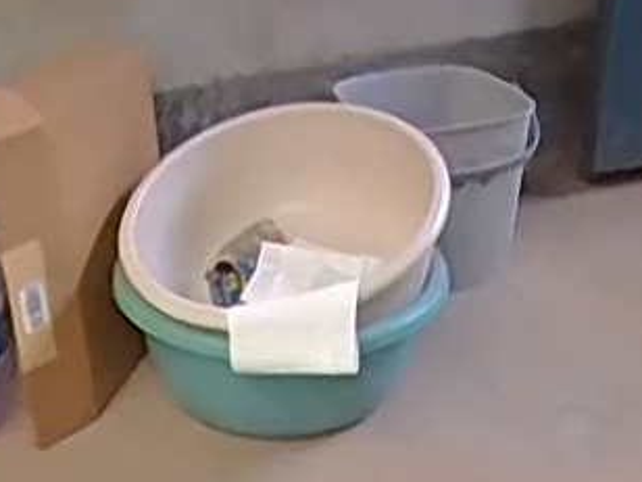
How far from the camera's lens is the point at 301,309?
1229 millimetres

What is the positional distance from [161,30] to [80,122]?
281 millimetres

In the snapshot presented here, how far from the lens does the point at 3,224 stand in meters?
1.32

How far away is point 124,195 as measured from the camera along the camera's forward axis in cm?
141.5

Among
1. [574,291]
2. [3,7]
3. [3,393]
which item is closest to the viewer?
[3,7]

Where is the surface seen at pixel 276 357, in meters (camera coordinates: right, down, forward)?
(-0.044, 0.115, 1.241)

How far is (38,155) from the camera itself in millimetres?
1264

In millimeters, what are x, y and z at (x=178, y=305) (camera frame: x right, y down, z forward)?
(-142, 65, 1275)

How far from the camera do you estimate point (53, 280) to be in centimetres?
132.9

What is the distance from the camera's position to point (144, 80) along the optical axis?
1.44 m

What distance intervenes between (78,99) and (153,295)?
9.24 inches

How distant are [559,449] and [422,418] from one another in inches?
6.21

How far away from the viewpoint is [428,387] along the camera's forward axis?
54.48 inches

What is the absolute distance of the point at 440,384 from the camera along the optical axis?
139.4cm

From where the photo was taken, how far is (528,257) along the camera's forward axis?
5.282 ft

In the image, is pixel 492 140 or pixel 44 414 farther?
pixel 492 140

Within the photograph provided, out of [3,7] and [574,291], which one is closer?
[3,7]

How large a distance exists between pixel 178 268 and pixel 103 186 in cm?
28.9

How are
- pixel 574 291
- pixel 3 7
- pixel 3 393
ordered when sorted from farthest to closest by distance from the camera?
pixel 574 291
pixel 3 393
pixel 3 7

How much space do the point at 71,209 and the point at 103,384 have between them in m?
0.20

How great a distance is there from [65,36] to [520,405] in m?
0.63

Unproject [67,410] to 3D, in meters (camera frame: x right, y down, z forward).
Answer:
(-0.270, 0.181, 1.368)
